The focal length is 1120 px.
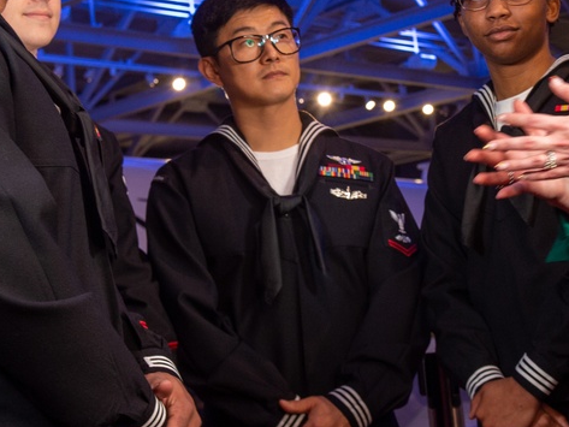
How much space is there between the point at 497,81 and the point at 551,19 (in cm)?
26

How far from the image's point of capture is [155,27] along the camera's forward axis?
14.6 m

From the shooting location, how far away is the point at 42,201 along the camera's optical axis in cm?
177

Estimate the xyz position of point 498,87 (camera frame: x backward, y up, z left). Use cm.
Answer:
(-297, 34, -57)

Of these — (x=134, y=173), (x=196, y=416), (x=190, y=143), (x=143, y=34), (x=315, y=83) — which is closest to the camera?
(x=196, y=416)

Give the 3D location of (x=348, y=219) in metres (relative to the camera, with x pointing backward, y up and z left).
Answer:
(-3.05, -0.02, -0.17)

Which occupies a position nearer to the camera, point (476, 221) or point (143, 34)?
point (476, 221)

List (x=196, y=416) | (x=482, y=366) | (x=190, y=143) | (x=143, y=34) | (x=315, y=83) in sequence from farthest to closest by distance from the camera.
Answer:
1. (x=190, y=143)
2. (x=315, y=83)
3. (x=143, y=34)
4. (x=482, y=366)
5. (x=196, y=416)

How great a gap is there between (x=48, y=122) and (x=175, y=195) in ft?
3.70

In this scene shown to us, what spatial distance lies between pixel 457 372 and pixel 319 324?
398 mm

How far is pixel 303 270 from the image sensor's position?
117 inches

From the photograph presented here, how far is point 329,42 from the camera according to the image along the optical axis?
1261 cm

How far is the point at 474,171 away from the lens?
284 centimetres

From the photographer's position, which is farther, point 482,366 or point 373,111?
point 373,111

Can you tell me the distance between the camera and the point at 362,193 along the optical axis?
3.11m

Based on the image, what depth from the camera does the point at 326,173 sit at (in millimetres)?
3102

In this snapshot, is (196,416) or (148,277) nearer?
(196,416)

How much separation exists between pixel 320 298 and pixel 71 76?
431 inches

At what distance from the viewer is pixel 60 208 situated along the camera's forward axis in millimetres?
1934

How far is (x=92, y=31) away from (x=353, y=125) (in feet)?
25.0

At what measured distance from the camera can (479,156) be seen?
1.61 metres

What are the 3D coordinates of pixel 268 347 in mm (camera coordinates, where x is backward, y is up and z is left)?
(-2930, -344, 39)

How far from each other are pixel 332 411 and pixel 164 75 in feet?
43.9
